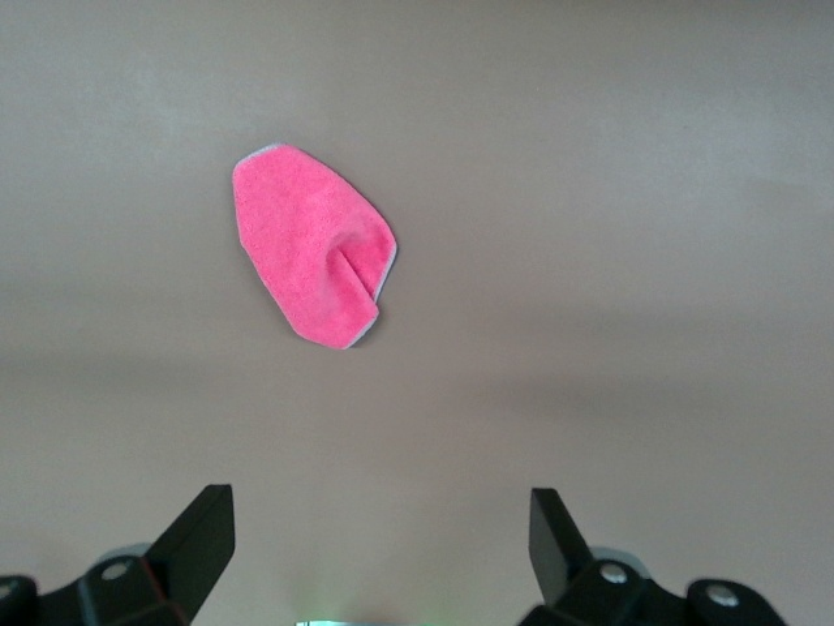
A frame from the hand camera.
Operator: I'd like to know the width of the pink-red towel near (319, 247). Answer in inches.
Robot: Around 5.5 in, I'd say.
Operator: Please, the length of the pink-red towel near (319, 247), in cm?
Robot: I make the pink-red towel near (319, 247) about 22.3 cm.
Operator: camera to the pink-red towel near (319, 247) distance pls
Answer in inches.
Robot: The pink-red towel near (319, 247) sits about 20.7 in away.
